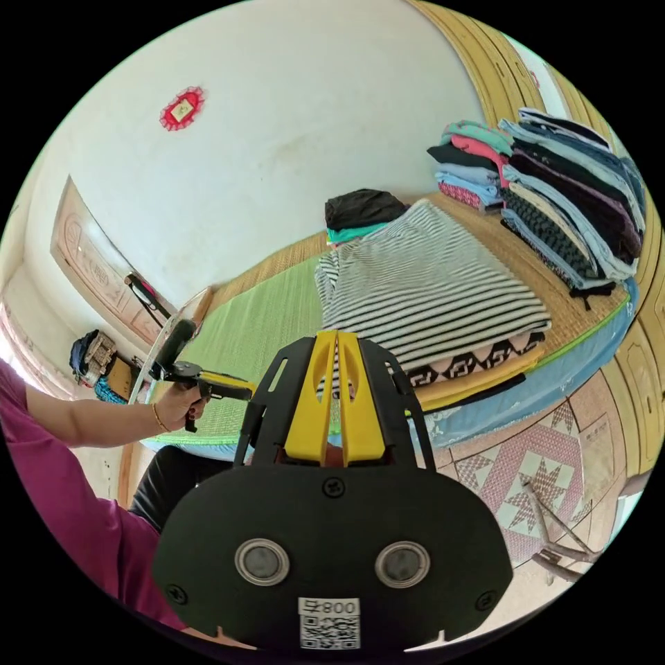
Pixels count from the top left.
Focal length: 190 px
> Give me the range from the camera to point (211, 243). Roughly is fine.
About 39 inches
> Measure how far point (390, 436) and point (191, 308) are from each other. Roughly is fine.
About 61 inches
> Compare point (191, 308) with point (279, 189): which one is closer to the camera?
Point (279, 189)
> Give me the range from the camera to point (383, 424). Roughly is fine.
About 3 inches
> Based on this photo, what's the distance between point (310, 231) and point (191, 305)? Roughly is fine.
About 40 inches
